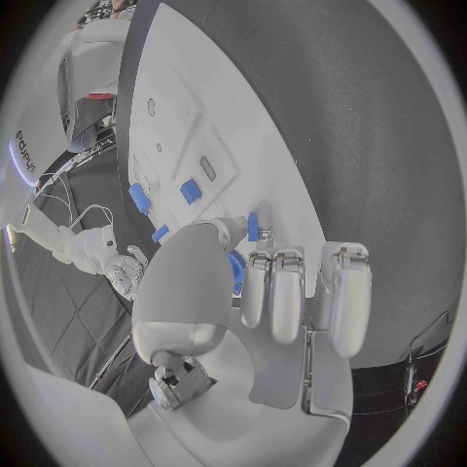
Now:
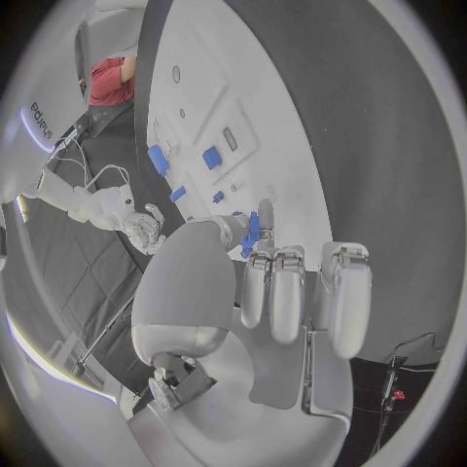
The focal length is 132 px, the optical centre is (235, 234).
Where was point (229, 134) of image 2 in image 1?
[206, 164]
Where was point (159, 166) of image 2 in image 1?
[140, 205]
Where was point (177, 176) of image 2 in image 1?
[159, 214]
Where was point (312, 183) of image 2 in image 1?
[301, 200]
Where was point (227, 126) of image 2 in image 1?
[203, 156]
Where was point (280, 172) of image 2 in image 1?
[264, 196]
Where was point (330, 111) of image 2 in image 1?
[311, 119]
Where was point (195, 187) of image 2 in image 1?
[177, 224]
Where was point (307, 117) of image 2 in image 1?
[288, 130]
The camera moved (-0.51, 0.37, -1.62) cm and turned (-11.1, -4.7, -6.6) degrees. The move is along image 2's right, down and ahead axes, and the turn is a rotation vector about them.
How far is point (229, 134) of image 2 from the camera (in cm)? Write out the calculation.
Same point in image 1: (206, 164)
Lens distortion: too large to triangulate
Estimated depth ~ 14.2 cm
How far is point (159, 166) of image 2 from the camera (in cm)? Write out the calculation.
Same point in image 1: (140, 205)
Lens distortion: too large to triangulate
Estimated depth ~ 28.9 cm
